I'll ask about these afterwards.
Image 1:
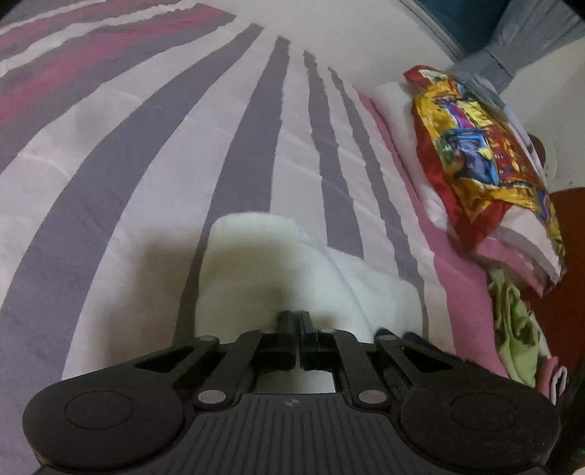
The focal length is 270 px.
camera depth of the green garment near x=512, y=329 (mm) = 415
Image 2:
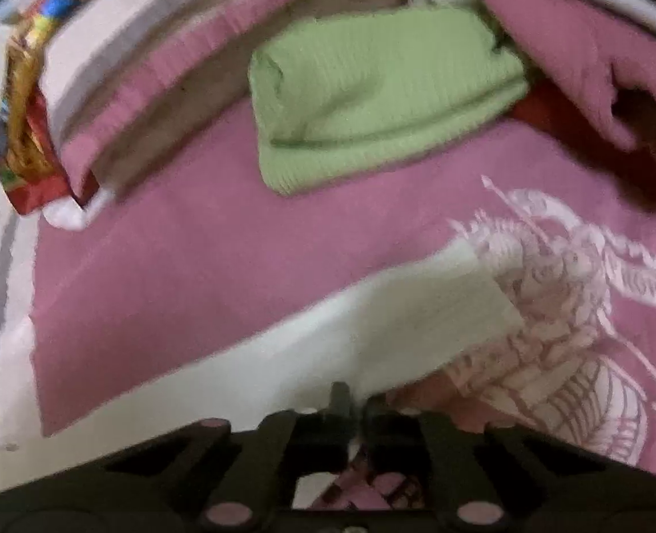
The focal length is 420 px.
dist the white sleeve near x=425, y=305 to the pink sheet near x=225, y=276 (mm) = 126
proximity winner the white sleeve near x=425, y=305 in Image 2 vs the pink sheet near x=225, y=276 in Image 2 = white sleeve
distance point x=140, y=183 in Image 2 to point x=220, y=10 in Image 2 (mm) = 194
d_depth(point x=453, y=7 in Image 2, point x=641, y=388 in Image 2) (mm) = 140
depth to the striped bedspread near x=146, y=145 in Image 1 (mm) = 187
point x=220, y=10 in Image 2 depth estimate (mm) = 355
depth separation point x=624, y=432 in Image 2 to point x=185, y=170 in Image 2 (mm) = 275
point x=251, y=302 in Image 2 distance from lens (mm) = 226
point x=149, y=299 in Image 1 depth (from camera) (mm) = 137
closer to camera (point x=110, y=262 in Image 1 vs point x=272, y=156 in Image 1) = point x=110, y=262 in Image 1
